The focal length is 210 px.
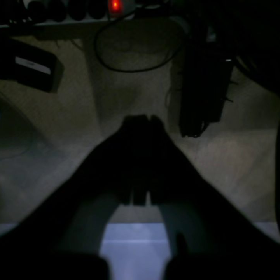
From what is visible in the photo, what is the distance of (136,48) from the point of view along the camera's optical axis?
0.60 metres

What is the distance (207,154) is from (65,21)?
0.71 meters

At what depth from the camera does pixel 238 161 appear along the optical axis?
92.8 centimetres

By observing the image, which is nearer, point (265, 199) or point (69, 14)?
point (69, 14)

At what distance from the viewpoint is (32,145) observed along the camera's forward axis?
84.1cm

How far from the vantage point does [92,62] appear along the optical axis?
0.62m

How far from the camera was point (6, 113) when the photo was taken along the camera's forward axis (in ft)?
2.45

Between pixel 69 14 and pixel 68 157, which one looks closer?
pixel 69 14

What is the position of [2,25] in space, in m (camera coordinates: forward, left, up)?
(0.444, 0.293, 0.243)

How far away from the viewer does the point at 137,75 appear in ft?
2.13

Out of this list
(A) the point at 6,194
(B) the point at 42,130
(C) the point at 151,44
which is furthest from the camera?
(A) the point at 6,194

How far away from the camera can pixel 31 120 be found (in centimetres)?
76.4

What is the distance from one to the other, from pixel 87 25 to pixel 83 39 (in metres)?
0.04

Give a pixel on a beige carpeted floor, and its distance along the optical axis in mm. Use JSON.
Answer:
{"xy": [67, 113], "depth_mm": 739}

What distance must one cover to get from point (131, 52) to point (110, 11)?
0.18 metres

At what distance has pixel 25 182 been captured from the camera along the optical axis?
3.254 feet

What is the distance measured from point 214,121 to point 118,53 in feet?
1.20

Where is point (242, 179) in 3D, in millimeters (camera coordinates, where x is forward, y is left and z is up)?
(1001, -483, -186)
